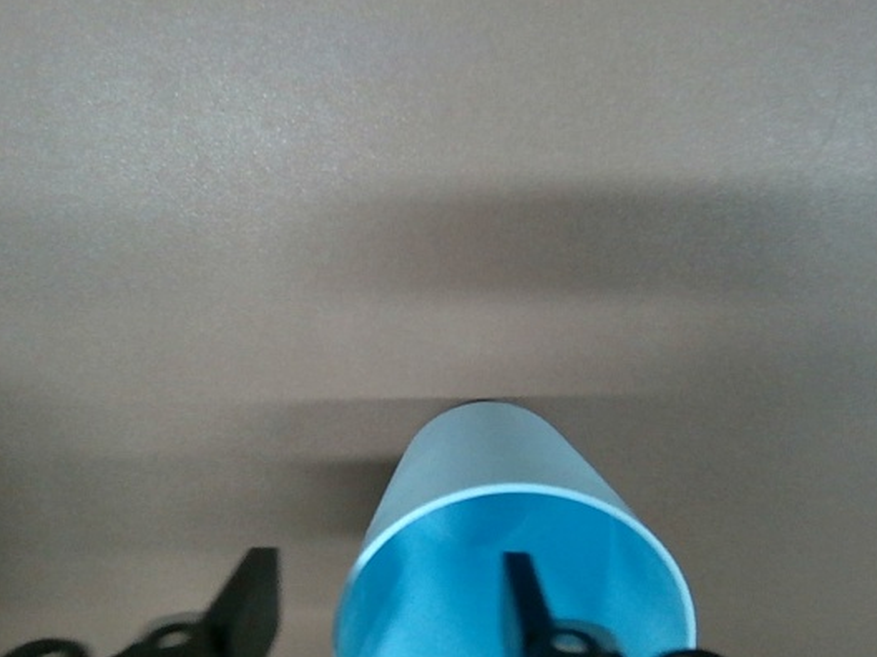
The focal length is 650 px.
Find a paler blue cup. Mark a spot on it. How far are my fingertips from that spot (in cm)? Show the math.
Where the fingertips would meet: at (388, 605), depth: about 16.4 cm
Paler blue cup: at (487, 483), depth: about 13.5 cm
Forward = object depth - fingertip depth = 13.5 - 16.4 = -2.9 cm
Right of the fingertips: about 2.3 cm
Down from the fingertips: about -3.7 cm
Total distance = sqrt(forward^2 + right^2 + down^2) = sqrt((-2.9)^2 + 2.3^2 + (-3.7)^2) = 5.2 cm
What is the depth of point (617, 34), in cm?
18.2
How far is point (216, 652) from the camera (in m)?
0.120
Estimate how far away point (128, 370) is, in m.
0.210
